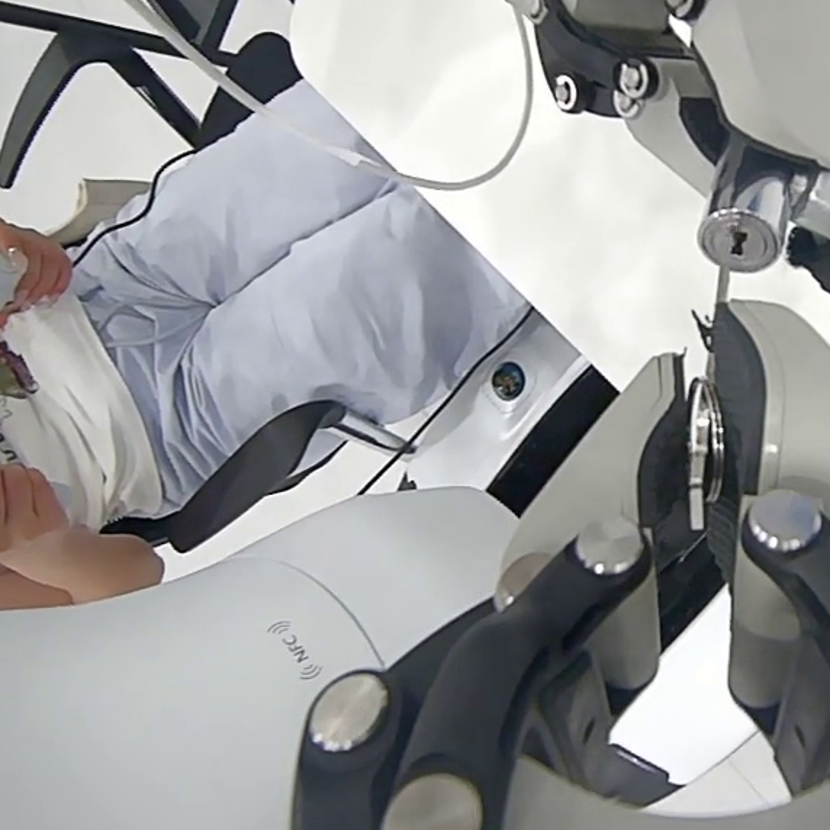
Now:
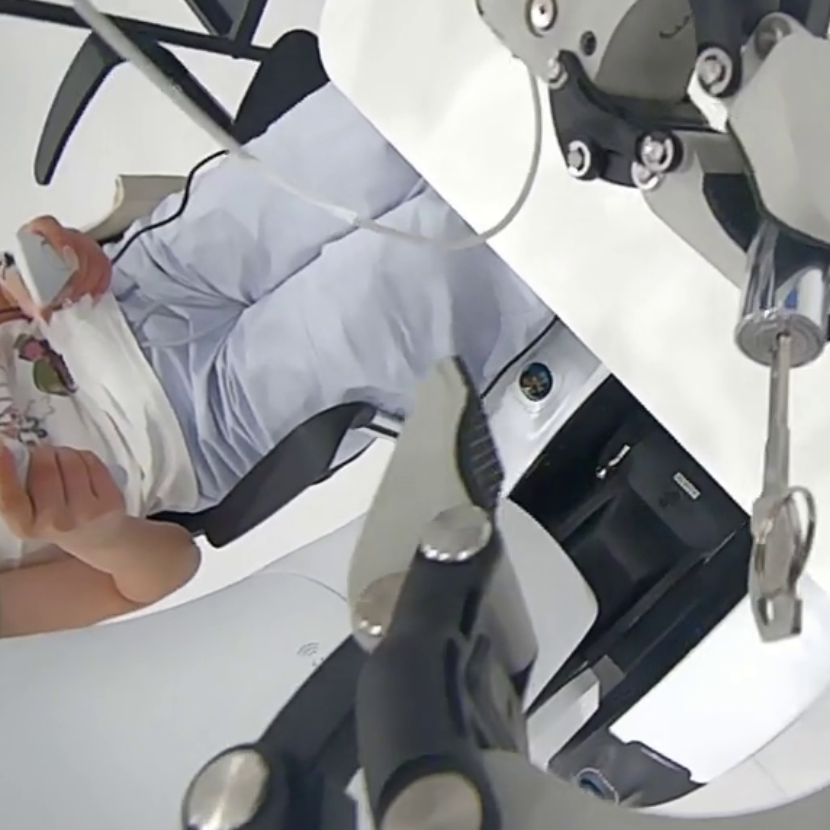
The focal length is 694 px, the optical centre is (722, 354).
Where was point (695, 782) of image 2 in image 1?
[674, 784]
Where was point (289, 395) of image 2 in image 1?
[256, 394]
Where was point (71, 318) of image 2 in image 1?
[32, 319]
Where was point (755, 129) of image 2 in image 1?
[715, 45]
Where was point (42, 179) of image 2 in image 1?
[4, 183]
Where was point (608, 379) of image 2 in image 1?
[585, 372]
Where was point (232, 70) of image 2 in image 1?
[198, 76]
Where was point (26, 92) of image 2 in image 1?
out of view
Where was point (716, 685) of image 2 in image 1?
[693, 683]
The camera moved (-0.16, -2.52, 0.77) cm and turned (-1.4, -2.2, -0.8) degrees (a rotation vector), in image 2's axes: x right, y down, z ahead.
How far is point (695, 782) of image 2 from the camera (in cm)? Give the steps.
Match in image 1: (674, 784)
Lens distortion: too large to triangulate
Depth ≈ 89.7 cm
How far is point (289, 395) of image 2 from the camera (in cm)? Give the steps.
Match in image 1: (256, 394)
Lens distortion: too large to triangulate
Depth ≈ 72.0 cm
